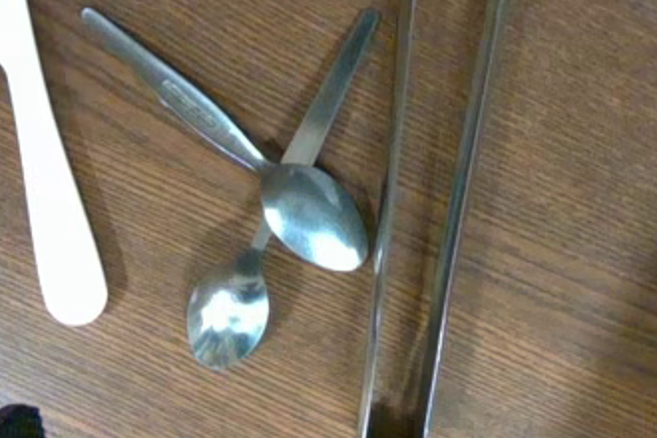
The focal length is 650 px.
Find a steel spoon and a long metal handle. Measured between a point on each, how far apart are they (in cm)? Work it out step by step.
Steel spoon: pixel (309, 208), depth ≈ 22.1 cm
Long metal handle: pixel (182, 96), depth ≈ 23.0 cm
Gap across the image ≈ 6.1 cm
Depth gap = 23.0 − 22.1 = 0.9 cm
Total distance = √(gap across the image² + depth gap²) = √(6.1² + 0.9²) = 6.2 cm
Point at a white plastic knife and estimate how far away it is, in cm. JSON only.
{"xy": [70, 273], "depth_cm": 22.4}
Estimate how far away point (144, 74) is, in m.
0.231
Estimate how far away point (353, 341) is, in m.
0.231
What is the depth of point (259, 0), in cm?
23.4
